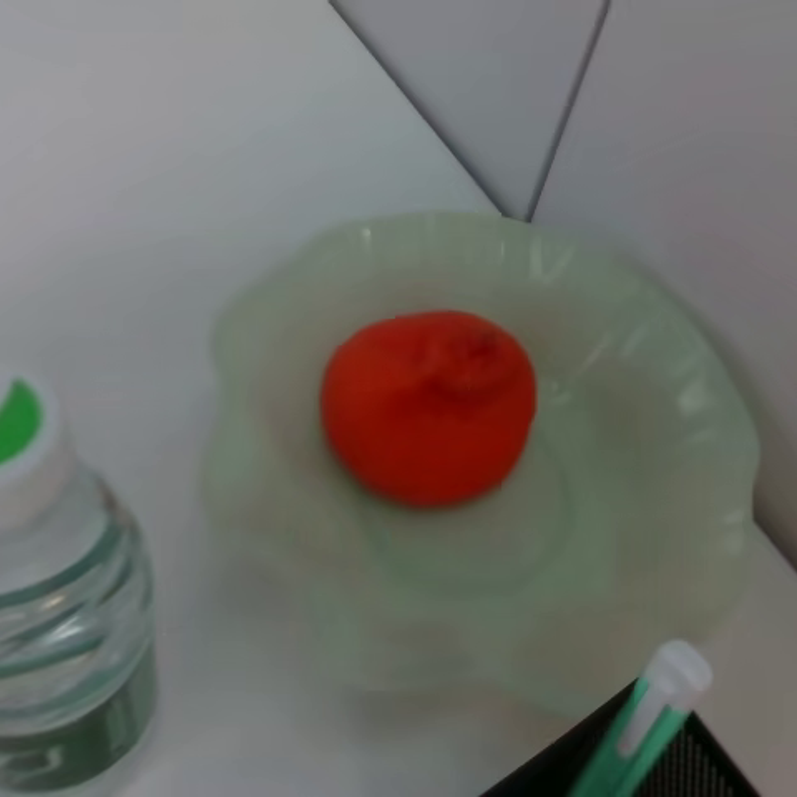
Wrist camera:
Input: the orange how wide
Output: ~8.5 cm
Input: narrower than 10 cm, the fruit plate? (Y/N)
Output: N
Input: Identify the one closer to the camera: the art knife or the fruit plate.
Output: the art knife
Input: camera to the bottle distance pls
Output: ~21.7 cm
